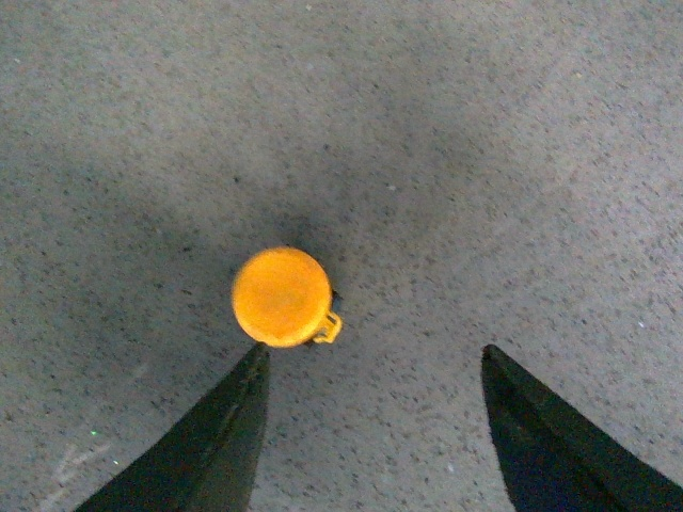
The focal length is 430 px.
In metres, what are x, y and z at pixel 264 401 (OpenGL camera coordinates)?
(-0.017, -0.030, -0.091)

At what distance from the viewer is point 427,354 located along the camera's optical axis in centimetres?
22.0

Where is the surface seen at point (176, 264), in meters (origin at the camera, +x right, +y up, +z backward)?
(-0.093, -0.002, -0.238)

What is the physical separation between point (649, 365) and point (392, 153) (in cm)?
17.5

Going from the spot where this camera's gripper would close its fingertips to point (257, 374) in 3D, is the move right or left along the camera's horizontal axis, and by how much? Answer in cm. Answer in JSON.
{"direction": "left", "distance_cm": 2.5}

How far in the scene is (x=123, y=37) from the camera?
27.2 cm

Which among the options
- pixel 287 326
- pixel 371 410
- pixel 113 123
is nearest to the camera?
pixel 287 326

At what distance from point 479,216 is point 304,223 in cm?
9.8

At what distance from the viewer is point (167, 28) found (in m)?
0.272

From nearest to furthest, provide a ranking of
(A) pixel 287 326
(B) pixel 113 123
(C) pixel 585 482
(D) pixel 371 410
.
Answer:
(C) pixel 585 482, (A) pixel 287 326, (D) pixel 371 410, (B) pixel 113 123

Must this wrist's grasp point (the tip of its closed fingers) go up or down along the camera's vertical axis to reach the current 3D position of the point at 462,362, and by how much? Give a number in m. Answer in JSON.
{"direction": "down", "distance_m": 0.030}

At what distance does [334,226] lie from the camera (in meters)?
0.238

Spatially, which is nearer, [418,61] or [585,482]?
[585,482]

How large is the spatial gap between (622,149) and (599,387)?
0.134 metres

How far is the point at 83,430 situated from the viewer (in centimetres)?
22.1

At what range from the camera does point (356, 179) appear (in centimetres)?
24.4

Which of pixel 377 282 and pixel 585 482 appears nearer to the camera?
pixel 585 482

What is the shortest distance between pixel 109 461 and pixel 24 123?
20.9 cm

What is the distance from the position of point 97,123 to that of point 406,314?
0.218 metres

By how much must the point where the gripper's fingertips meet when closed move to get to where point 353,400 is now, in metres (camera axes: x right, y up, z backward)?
(-0.002, -0.049, -0.116)

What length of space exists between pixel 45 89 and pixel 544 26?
0.315 meters

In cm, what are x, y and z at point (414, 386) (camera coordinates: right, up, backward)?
(3.7, -6.4, -21.7)

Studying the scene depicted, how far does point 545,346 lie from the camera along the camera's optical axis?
21.8 centimetres

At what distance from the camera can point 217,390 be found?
80mm

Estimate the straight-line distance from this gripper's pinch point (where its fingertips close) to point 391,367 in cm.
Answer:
12.5

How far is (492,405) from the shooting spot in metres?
0.094

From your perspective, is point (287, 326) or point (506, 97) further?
point (506, 97)
